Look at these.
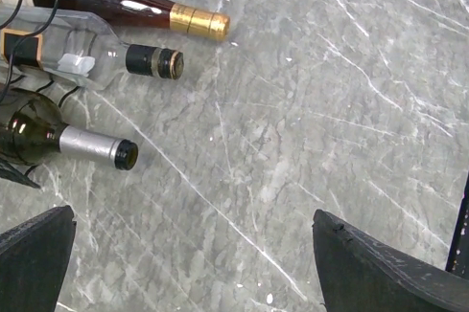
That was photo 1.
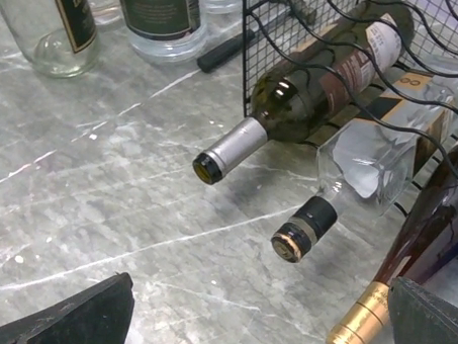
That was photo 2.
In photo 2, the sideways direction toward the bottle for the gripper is right.
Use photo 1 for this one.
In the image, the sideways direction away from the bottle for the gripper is right.
